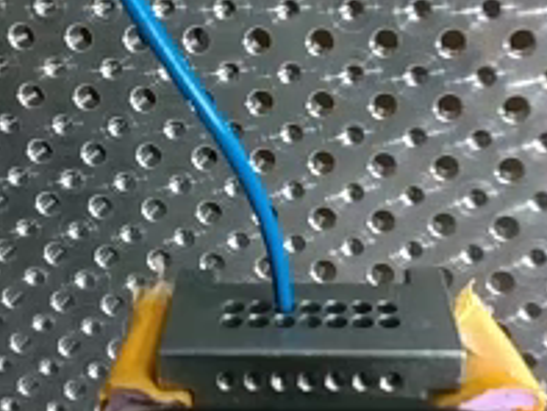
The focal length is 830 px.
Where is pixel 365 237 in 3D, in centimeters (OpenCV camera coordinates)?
(3.1, 1.1, 28.1)

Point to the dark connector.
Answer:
(312, 334)

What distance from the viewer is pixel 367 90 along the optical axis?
0.26 meters

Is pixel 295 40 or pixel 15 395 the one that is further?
pixel 15 395

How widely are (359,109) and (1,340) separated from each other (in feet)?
0.56

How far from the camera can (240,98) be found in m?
0.27

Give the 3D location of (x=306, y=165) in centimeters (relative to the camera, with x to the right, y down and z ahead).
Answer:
(1.1, -1.3, 27.5)

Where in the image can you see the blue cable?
(179,81)

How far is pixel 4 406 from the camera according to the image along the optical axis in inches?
13.66

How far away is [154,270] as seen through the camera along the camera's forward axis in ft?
1.00

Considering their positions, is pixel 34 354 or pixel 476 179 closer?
pixel 476 179

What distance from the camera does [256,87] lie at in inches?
10.56

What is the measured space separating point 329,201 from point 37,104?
10.5 centimetres

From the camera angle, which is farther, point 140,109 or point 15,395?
point 15,395

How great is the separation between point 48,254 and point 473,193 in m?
0.16

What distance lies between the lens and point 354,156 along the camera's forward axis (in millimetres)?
271

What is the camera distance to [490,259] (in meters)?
0.27

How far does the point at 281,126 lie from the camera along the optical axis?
0.27 m

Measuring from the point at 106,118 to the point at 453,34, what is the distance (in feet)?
0.39
